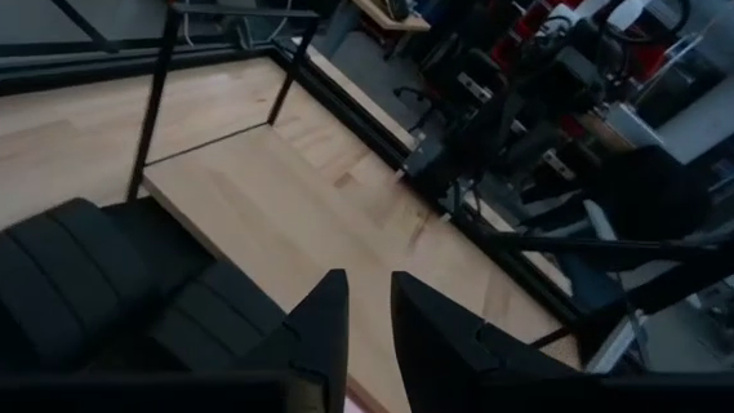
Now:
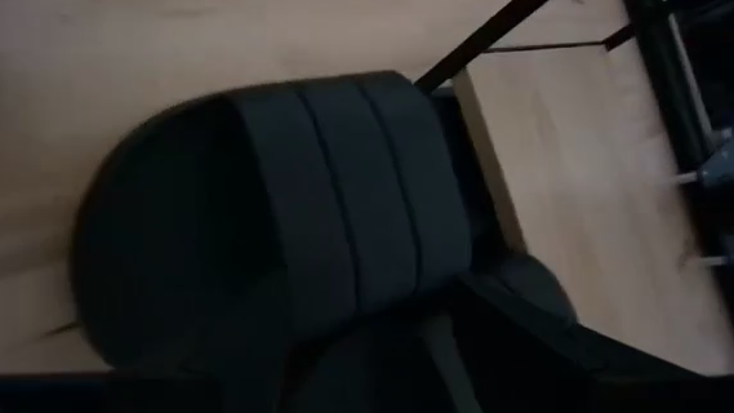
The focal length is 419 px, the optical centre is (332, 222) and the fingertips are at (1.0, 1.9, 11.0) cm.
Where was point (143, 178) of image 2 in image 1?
out of view
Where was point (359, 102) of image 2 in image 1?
[53, 225]
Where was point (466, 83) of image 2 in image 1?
[150, 184]
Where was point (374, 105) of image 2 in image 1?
[63, 222]
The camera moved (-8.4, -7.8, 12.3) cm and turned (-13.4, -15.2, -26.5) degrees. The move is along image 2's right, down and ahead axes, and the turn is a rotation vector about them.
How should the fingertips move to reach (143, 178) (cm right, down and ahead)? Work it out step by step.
In image 1: out of view, so can't triangulate
Depth: about 14.3 cm
Right of the camera = (x - centre x) * depth / focal length = (143 - 332) * 14.3 / 419 = -6.5 cm
Down from the camera = (y - centre y) * depth / focal length = (178 - 222) * 14.3 / 419 = -1.5 cm
From the fingertips = (right, down, depth) - fingertips = (-6.5, -1.5, 14.3) - (1.0, 1.9, 11.0) = (-7.5, -3.4, 3.3) cm
If I closed now, would that point be between the fingertips? no
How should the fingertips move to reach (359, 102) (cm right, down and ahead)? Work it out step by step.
In image 1: (53, 225)
Lens distortion: small
With the camera's turn undone = (53, 225) rotated by (13.4, 15.2, 26.5) degrees = (225, 40)
Disparity in x = 225 - 359 = -134 px
Pixels from centre = 225 - 332 = -107 px
Depth = (focal length * move right - pixels from centre * move ahead) / disparity = (419 * (-8.4) - (-107) * 12.3) / (-134) = (-3519.6 - (-1316.1)) / (-134) = -2203.5 / (-134) = 16.4 cm
Right of the camera = (x - centre x) * depth / focal length = (359 - 332) * 16.4 / 419 = 1.1 cm
Down from the camera = (y - centre y) * depth / focal length = (102 - 222) * 16.4 / 419 = -4.7 cm
From the fingertips = (right, down, depth) - fingertips = (1.1, -4.7, 16.4) - (1.0, 1.9, 11.0) = (0.1, -6.6, 5.4) cm
If I closed now, would that point be between the fingertips? no
